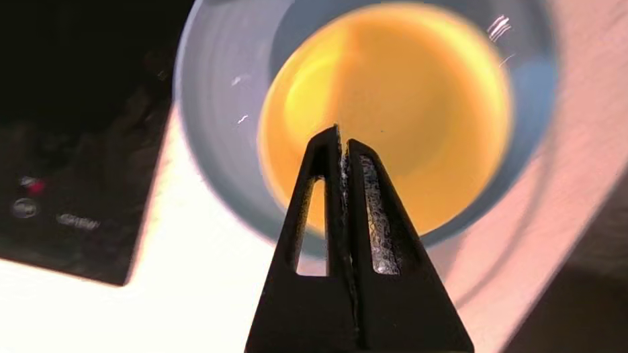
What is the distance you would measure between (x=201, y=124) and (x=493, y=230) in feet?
0.671

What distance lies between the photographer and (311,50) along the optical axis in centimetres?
22.1

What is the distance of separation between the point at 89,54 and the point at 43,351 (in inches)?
8.18

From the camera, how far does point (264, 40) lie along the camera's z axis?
0.768ft

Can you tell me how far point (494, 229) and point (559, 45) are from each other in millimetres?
122

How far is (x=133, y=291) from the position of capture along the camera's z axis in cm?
28.4

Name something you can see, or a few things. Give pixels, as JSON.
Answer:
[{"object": "yellow-green bowl", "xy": [401, 92]}]

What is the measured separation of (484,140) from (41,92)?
0.780ft

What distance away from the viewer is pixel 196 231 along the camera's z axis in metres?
0.271

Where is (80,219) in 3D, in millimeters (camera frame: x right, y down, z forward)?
(-144, 26, 262)

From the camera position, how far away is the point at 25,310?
28.0 centimetres

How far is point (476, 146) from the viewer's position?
0.224 metres

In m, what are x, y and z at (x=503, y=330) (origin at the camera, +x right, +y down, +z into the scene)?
(0.143, 0.117, 0.339)

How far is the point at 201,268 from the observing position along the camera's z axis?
0.283 m

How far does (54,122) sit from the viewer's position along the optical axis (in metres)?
0.239
